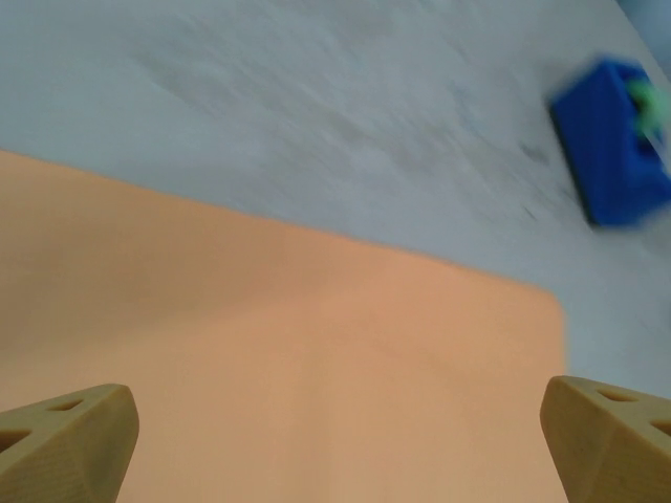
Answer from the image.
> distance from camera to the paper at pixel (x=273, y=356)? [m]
Approximately 0.245 m.
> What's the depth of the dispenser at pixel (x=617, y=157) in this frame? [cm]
Estimated at 36.2 cm.
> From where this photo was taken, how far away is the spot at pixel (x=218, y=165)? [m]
Depth: 0.280 m.
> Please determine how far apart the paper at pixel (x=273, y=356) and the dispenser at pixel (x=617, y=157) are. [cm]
About 34.6 cm, straight-line.
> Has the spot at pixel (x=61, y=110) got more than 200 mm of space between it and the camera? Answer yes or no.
Yes.
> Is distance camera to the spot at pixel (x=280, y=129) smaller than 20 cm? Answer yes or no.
No.
